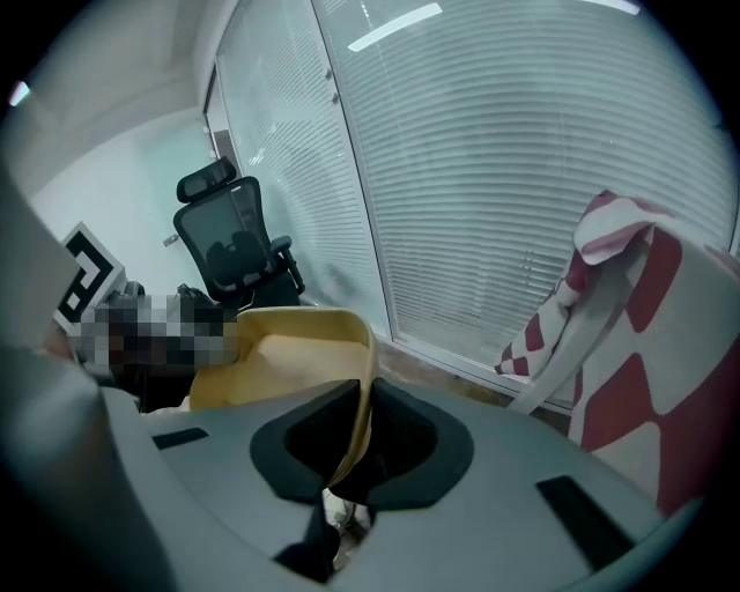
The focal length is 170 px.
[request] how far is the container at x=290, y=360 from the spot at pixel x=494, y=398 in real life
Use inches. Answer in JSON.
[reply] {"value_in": 31.9}
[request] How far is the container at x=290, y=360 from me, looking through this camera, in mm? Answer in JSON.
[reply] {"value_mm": 155}
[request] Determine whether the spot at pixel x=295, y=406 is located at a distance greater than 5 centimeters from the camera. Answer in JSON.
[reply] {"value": true}
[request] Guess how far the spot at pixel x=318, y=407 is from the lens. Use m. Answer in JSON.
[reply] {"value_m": 0.068}
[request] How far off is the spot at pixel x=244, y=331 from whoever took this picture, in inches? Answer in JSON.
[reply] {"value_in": 6.3}
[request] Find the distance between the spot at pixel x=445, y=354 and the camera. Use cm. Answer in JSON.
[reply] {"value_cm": 72.2}
